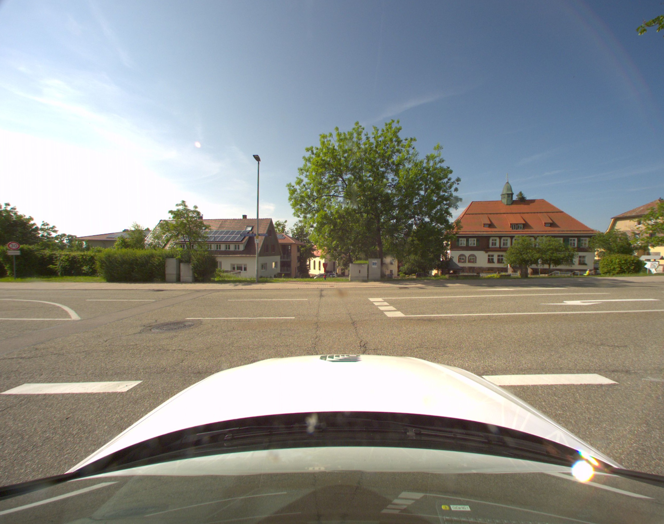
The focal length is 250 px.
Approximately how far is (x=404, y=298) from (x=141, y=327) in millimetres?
8281

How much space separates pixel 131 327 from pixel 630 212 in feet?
273

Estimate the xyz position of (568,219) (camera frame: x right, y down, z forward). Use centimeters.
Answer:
(4970, -868, 5318)

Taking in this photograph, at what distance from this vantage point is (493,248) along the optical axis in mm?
54972

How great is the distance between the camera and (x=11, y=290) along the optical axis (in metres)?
15.2

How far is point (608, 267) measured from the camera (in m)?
23.5

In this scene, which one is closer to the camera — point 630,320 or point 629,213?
point 630,320

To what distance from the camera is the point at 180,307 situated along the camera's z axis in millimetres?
8268

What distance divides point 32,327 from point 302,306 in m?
6.75

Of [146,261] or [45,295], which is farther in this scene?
[146,261]

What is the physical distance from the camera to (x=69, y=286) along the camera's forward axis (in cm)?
1560

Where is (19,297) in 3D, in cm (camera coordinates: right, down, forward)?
(-1465, 168, 1146)

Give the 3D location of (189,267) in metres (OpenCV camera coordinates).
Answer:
(-9.29, 0.44, 15.64)

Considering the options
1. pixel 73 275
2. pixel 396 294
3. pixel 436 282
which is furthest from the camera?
pixel 73 275

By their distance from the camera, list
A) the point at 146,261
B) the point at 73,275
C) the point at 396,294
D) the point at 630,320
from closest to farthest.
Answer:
the point at 630,320
the point at 396,294
the point at 146,261
the point at 73,275

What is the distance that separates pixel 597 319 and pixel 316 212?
15216 millimetres

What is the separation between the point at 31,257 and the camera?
21713 mm

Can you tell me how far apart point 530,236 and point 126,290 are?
189 ft

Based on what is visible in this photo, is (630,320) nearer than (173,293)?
Yes

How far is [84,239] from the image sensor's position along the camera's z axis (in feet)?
172

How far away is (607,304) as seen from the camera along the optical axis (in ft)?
26.9

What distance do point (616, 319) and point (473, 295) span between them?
14.0 ft

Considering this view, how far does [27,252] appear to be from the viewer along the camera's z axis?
69.7 feet
